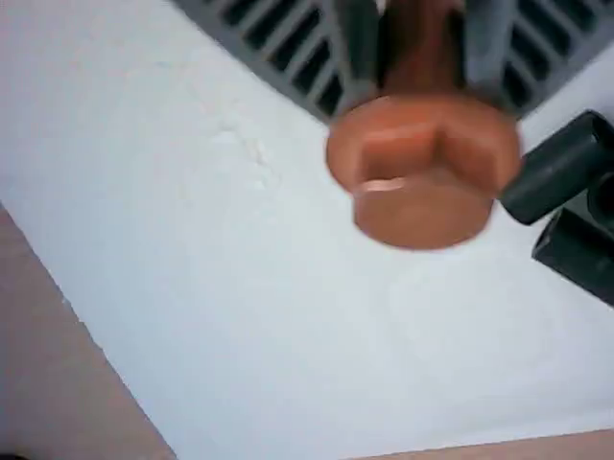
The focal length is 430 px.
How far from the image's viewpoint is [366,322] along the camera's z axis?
0.262 meters

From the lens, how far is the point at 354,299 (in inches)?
10.29

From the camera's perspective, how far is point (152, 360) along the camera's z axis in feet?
0.792

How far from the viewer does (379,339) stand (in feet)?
0.857

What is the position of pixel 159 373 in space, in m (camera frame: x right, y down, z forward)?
(-0.081, 0.078, 0.240)

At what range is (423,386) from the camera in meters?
0.257

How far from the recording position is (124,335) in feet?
0.797

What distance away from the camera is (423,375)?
258 mm

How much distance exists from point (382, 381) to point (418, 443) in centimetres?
4.1

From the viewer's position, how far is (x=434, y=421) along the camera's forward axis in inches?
10.06

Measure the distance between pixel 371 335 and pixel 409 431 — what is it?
5.8 cm

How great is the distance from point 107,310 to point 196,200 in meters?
0.079

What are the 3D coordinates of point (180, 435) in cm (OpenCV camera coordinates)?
(-6.6, 10.8, 22.9)

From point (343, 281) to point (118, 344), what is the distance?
13.2cm

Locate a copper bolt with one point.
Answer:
[422,177]
